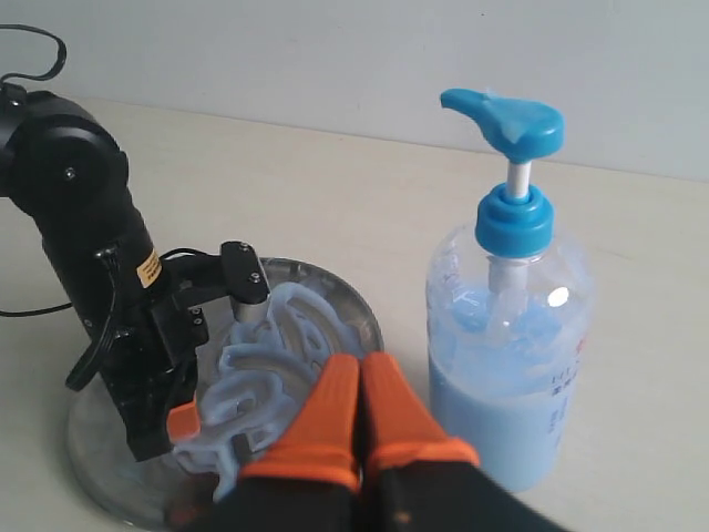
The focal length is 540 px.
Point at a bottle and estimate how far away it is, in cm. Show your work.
Location: (507, 282)
Edge pixels: (426, 285), (592, 298)
Apparent size = sqrt((592 - 426)^2 + (298 - 285)^2) = 167 px
Actual size ≈ 8.2 cm
Depth = focal length * actual size / apparent size = 540 * 8.2 / 167 = 26.5 cm
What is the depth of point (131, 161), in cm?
73.5
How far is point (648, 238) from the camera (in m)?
0.527
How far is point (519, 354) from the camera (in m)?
0.270
